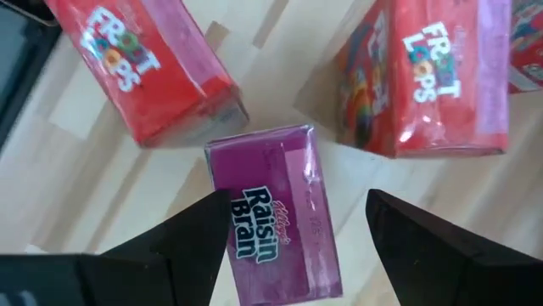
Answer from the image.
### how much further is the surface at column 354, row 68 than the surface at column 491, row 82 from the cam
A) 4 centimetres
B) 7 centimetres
B)

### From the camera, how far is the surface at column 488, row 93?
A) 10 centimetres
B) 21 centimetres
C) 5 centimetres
A)

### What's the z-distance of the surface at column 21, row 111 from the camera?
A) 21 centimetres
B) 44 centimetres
A)

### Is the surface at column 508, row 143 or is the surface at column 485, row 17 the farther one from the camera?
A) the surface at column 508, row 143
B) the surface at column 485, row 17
A)

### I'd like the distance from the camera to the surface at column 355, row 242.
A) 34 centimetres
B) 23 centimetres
B)

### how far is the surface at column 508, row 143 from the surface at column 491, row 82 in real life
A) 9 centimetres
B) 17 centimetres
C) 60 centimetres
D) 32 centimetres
B)

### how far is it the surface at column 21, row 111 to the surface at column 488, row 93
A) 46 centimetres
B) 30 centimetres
B)

